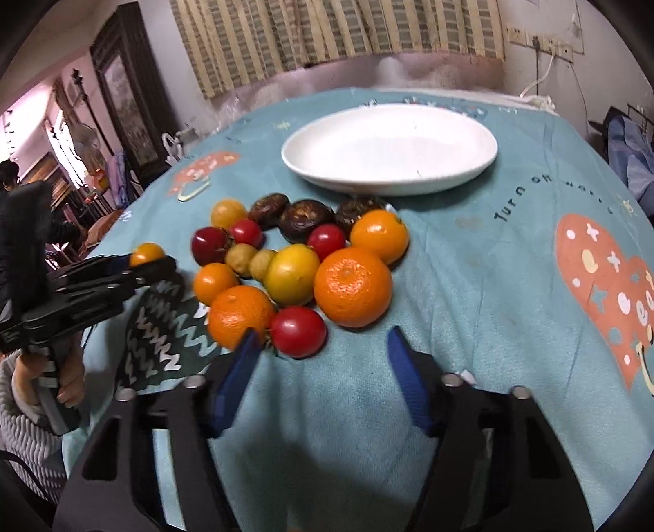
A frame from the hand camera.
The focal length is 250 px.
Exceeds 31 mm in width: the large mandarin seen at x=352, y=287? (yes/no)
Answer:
Yes
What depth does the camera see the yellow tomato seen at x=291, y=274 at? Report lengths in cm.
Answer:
It's roughly 15.2 cm from the lens.
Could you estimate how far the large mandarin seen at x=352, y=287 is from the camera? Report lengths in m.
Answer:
It's about 0.131 m away.
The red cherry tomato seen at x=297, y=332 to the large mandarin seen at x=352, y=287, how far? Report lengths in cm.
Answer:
Straight line: 3.8 cm.
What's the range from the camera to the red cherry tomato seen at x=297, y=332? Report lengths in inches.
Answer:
5.2 in.
